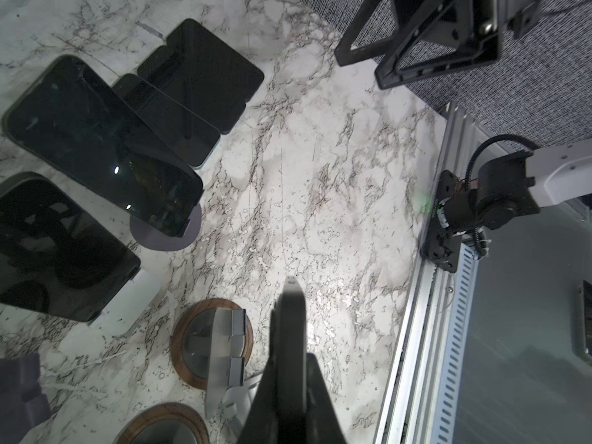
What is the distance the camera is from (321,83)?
0.485 metres

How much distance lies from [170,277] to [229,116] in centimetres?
23.8

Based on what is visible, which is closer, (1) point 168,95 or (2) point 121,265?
(2) point 121,265

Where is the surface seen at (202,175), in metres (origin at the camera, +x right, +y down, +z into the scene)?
(-0.132, -0.061, 0.348)

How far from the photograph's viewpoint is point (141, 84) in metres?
0.343

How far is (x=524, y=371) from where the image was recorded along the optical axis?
1.514ft

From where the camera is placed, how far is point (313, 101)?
18.30 inches

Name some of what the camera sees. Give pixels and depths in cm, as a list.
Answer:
- round-footed grey stand (157, 243): 30.0 cm
- thin black phone (110, 144): 19.5 cm

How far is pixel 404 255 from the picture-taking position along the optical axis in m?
0.438

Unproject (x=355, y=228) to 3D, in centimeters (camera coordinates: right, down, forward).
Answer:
(9.8, 1.1, 41.6)

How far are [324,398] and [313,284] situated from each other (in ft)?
0.968

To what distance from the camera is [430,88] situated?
0.637 m

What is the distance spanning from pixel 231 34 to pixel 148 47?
0.142 m

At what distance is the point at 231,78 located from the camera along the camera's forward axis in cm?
40.4

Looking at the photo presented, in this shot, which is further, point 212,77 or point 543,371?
point 543,371

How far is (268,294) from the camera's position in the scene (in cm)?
33.4

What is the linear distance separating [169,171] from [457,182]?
543 millimetres

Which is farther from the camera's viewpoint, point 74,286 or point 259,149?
point 259,149
